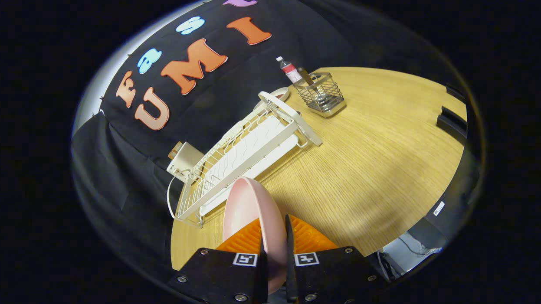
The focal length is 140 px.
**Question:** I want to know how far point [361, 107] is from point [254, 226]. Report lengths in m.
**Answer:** 0.348 m

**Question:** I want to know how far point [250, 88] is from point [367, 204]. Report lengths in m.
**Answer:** 0.799 m

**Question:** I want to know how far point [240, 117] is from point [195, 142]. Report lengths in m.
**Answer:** 0.370 m

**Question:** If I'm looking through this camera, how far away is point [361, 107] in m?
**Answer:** 0.275 m

